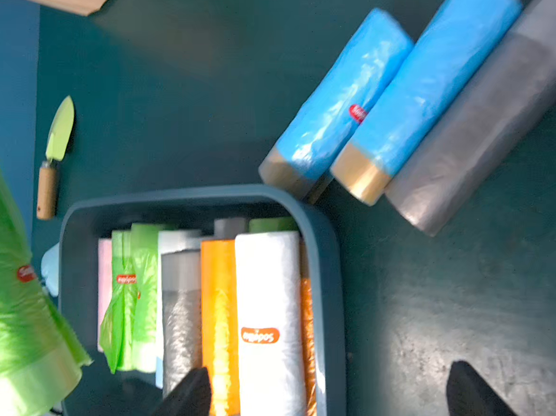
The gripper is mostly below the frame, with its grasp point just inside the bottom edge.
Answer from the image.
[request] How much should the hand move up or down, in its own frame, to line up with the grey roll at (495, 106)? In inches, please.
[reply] 2.1 up
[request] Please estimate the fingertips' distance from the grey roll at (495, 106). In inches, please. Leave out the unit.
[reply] 7.1
